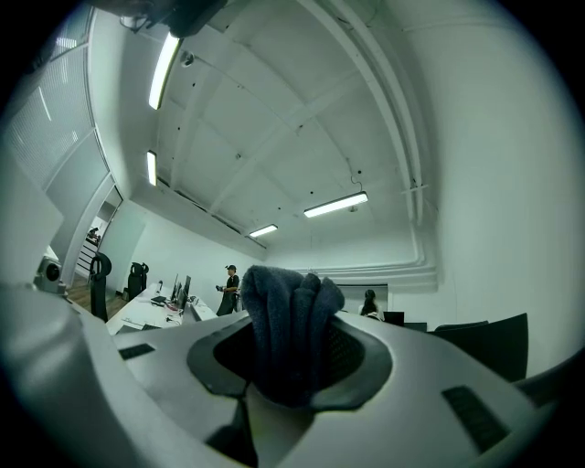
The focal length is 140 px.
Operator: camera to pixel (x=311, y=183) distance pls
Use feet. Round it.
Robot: 9 feet
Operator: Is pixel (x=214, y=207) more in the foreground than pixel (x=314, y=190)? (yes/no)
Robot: No
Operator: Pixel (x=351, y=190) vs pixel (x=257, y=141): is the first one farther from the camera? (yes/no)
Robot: Yes
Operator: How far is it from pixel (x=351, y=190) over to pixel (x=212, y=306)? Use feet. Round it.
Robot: 16 feet
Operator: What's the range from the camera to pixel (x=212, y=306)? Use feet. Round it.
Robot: 12 feet
